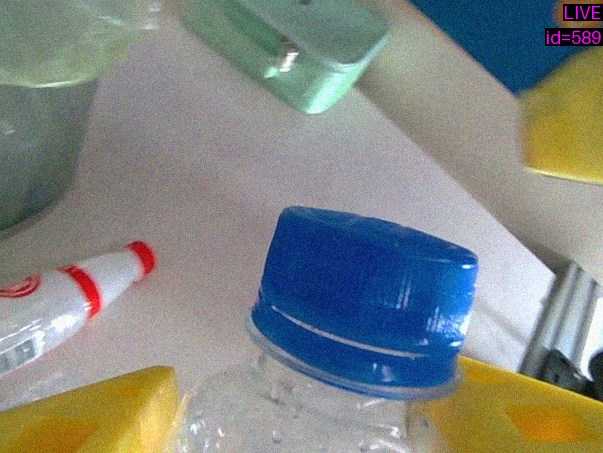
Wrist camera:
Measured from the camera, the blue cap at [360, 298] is 5.6 centimetres away.
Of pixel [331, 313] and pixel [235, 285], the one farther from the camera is pixel [235, 285].
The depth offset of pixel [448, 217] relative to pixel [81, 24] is 43.4 centimetres.
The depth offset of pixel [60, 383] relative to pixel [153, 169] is -14.4 centimetres.
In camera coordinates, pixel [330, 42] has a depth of 60.3 centimetres.
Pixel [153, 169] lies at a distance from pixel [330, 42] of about 29.8 centimetres.
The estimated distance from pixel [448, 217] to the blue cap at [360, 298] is 62.9 centimetres.
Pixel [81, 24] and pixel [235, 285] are 26.9 centimetres apart.
